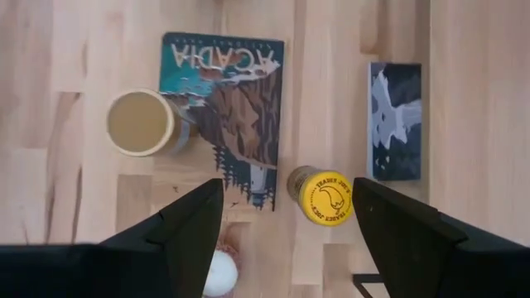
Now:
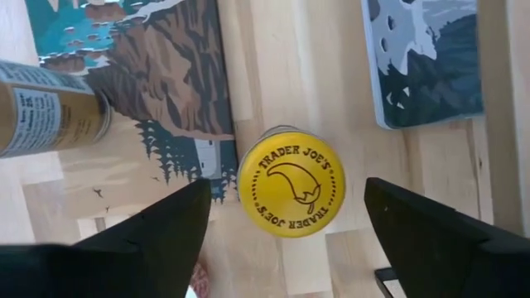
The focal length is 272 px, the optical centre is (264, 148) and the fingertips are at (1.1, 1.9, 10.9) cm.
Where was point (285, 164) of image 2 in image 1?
[329, 186]
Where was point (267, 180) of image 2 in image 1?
[319, 193]
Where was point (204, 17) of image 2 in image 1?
[272, 90]
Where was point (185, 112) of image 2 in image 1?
[248, 146]
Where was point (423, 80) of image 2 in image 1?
[398, 154]
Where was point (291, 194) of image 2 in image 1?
[329, 202]
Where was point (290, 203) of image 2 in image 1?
[328, 207]
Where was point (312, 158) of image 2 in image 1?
[342, 186]
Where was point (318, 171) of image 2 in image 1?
[344, 193]
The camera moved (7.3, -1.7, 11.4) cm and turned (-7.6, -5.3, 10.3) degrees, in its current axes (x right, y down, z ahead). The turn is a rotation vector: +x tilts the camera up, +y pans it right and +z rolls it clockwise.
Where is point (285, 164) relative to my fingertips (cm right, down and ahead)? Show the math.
In image 1: (329, 186)
Lens distortion: small
With the camera's turn undone = (329, 186) rotated by (7.6, 5.3, -10.3) degrees = (358, 136)
Parallax in x = 358 - 285 = 73 px
Pixels from centre = 358 - 264 = 94 px
Depth = (focal length · move right - pixels from centre · move ahead) / parallax = (272 · 7.3 - 94 · 11.4) / 73 = (1985.6 - 1071.6) / 73 = 914 / 73 = 12.5 cm
Right of the camera = (x - centre x) · depth / focal length = (285 - 264) · 12.5 / 272 = 1.0 cm
Down from the camera = (y - centre y) · depth / focal length = (164 - 148) · 12.5 / 272 = 0.7 cm
From the fingertips = (right, down, depth) - fingertips = (1.0, 0.7, 12.5) - (1.1, 1.9, 10.9) = (-0.1, -1.2, 1.6) cm
Between the fingers? no
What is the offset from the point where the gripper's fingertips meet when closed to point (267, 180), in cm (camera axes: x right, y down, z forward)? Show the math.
In image 1: (319, 193)
Lens distortion: small
With the camera's turn undone = (319, 193) rotated by (7.6, 5.3, -10.3) degrees = (349, 144)
Parallax in x = 349 - 267 = 82 px
Pixels from centre = 349 - 264 = 85 px
Depth = (focal length · move right - pixels from centre · move ahead) / parallax = (272 · 7.3 - 85 · 11.4) / 82 = (1985.6 - 969) / 82 = 1016.6 / 82 = 12.4 cm
Right of the camera = (x - centre x) · depth / focal length = (267 - 264) · 12.4 / 272 = 0.1 cm
Down from the camera = (y - centre y) · depth / focal length = (180 - 148) · 12.4 / 272 = 1.5 cm
From the fingertips = (right, down, depth) - fingertips = (0.1, 1.5, 12.4) - (1.1, 1.9, 10.9) = (-1.0, -0.4, 1.5) cm
Between the fingers? no
